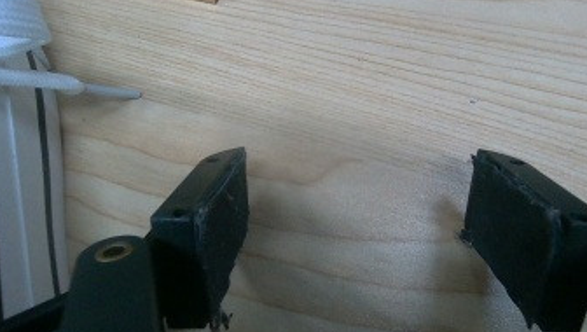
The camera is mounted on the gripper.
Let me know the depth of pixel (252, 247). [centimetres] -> Estimated at 10.5cm.
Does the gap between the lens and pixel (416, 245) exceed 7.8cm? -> yes
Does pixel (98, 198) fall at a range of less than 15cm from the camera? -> yes
